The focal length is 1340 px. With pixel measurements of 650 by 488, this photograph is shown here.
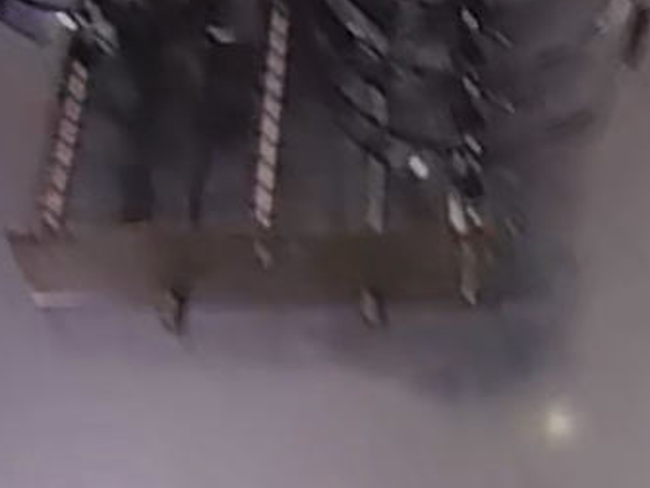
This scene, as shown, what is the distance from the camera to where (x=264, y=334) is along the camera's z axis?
1.08 m

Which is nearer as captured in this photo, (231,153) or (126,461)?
(231,153)

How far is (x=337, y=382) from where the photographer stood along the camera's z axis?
1.09 meters

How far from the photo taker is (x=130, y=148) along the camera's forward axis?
72.3 cm

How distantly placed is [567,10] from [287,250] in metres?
0.16

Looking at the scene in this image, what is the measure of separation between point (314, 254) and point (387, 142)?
0.06 m

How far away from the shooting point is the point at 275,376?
112.3 cm

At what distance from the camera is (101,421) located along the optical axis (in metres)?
1.34

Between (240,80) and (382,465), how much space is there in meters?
0.53

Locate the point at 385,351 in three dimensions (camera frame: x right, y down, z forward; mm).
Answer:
(48, 85, 1066)

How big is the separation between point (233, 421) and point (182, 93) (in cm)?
59.5

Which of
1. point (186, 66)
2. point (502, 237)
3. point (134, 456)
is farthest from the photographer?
point (134, 456)

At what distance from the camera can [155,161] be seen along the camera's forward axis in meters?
0.72

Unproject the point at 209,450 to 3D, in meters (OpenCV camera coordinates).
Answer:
(-0.104, 0.186, 1.234)

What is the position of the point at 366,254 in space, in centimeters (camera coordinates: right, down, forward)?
(1.7, 0.4, 56.2)

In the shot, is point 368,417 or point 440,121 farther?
point 368,417

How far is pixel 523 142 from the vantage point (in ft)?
1.87

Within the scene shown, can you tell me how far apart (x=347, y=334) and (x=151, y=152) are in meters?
0.37

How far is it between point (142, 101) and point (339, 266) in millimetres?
181

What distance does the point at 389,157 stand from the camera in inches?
23.01

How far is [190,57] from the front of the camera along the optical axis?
66.2 centimetres

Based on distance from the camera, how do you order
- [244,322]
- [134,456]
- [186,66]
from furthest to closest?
[134,456] → [244,322] → [186,66]
